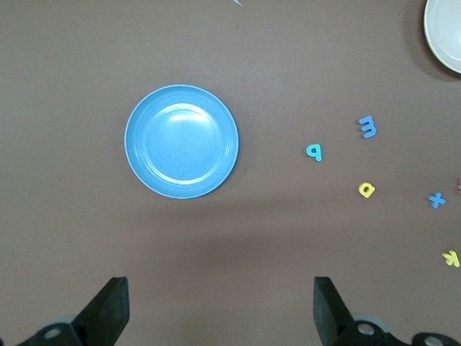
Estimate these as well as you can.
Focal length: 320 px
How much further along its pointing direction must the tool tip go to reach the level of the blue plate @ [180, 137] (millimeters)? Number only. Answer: 403
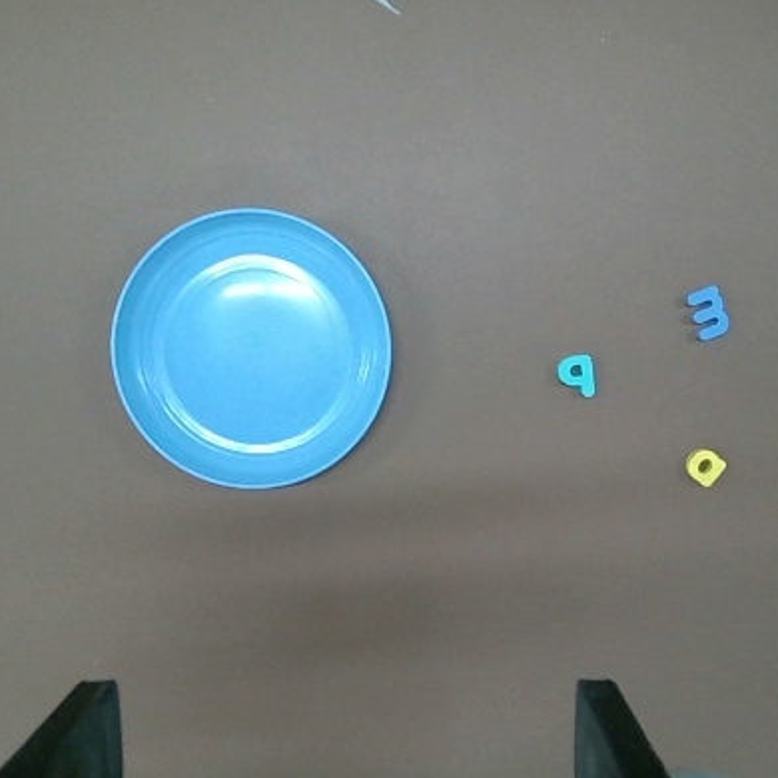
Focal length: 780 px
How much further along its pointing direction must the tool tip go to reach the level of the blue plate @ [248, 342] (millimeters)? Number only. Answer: 403
